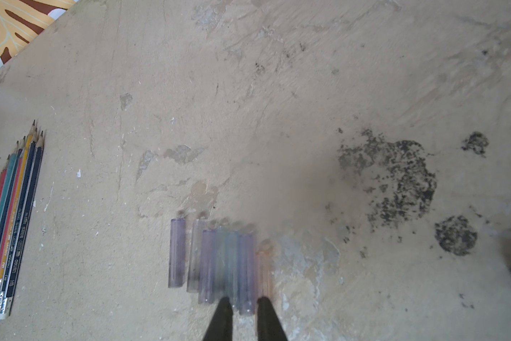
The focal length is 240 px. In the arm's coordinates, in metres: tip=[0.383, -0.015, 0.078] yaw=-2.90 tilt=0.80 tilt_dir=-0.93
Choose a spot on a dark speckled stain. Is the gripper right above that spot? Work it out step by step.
Dark speckled stain: at (383, 163)
Spot straight below the gripper: (282, 285)
Error right in the picture ≈ 0.066 m
Error up in the picture ≈ 0.069 m
Picture right, in the arm's axes = (cos(yaw), sin(yaw)) = (cos(-2.90), sin(-2.90)) = (-0.971, -0.239)
Picture up, in the arm's axes = (-sin(yaw), cos(yaw)) = (0.239, -0.971)
Move = error right * picture right + error up * picture up = 0.066 * (-0.971, -0.239) + 0.069 * (0.239, -0.971) = (-0.048, -0.083) m
Target = tip + move = (0.383, -0.015) + (-0.048, -0.083) = (0.335, -0.098) m
Length of the move = sqrt((-0.048)^2 + (-0.083)^2) = 0.096 m
Lined up (within 0.02 m)? 0.096 >= 0.02, so no
